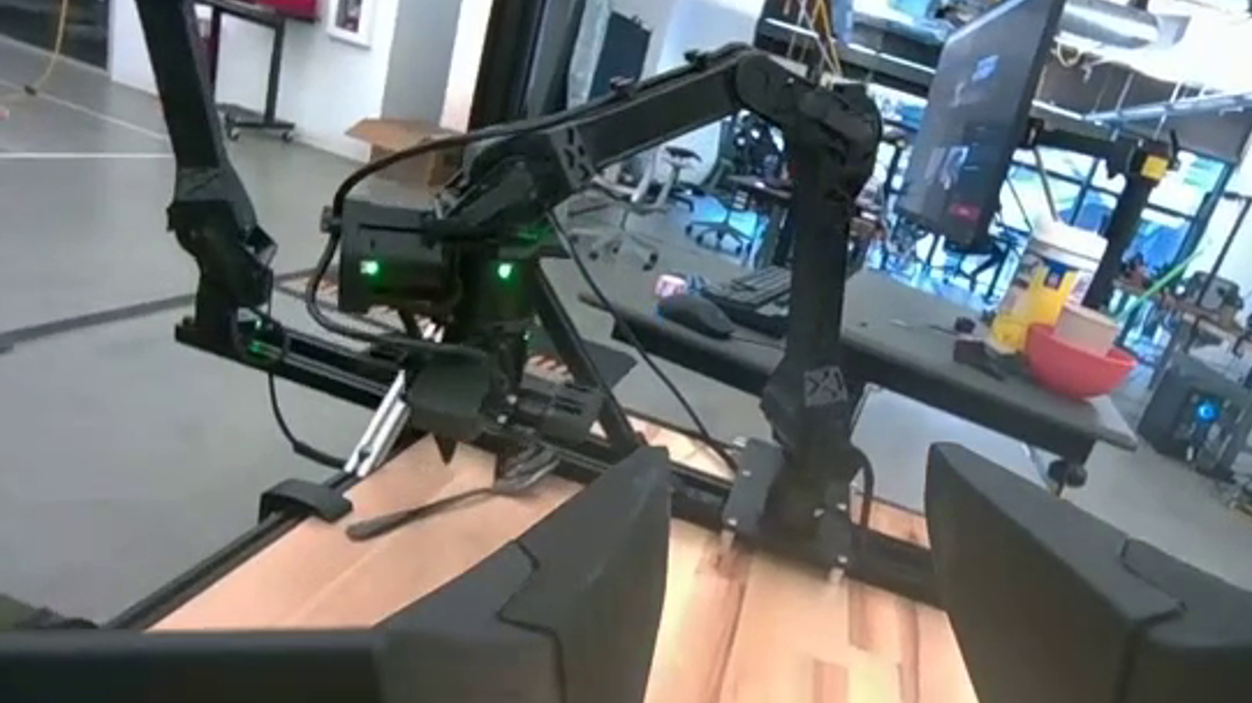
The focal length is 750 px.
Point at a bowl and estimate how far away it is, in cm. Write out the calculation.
Pixel: (1077, 373)
Edge pixels: (1027, 350), (1121, 382)
Size in pixels = sqrt((1121 - 1027)**2 + (382 - 350)**2) = 99 px
True size ~ 12.8 cm
Distance from the camera = focal length * true size / size in pixels = 750 * 12.8 / 99 = 97.0 cm
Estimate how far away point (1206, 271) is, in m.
4.93
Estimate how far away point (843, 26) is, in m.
5.00
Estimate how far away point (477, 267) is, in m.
0.52
